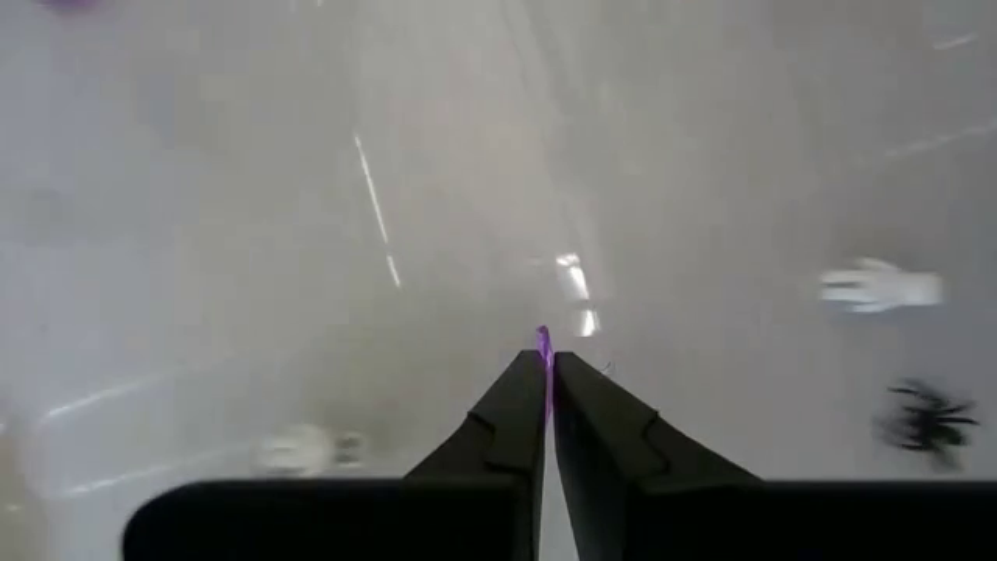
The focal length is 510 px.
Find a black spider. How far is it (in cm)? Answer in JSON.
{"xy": [923, 429], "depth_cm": 17.2}
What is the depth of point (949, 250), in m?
0.176
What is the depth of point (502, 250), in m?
0.180
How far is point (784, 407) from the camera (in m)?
0.174
